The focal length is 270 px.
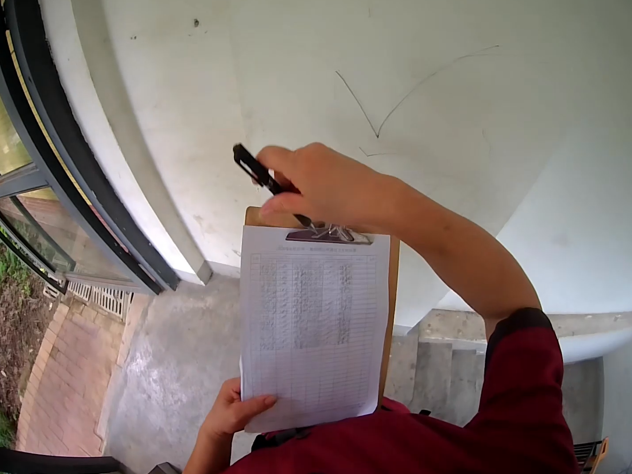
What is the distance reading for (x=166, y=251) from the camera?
1.40 m

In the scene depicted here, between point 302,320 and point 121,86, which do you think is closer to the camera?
point 302,320

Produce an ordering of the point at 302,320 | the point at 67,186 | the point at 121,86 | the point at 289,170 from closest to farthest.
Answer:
the point at 289,170
the point at 302,320
the point at 121,86
the point at 67,186

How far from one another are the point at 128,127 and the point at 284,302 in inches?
36.81

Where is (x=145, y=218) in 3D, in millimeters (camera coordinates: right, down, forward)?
(-809, -84, 1113)

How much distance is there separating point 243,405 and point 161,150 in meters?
0.98

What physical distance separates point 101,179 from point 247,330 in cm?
108.3

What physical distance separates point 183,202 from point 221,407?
41.33 inches

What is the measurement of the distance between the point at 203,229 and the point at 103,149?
65.1cm

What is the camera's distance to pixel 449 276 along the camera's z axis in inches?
10.30

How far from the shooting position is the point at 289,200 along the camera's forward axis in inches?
10.26

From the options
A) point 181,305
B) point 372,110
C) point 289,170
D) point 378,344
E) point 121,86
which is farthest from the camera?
point 181,305

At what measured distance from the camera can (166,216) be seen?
1171mm

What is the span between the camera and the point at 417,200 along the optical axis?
0.772 feet

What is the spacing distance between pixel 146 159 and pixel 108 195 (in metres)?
0.27

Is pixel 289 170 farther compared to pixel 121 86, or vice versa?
pixel 121 86

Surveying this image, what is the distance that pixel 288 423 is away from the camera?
1.106ft

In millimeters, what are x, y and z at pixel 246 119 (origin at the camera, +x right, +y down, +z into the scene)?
(-147, -246, 522)

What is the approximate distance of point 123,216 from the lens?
1.11 metres

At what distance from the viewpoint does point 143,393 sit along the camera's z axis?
1.19 m

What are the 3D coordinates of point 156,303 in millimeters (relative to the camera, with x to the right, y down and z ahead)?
(-1089, 455, 1598)

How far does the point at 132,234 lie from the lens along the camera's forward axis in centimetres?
119.6
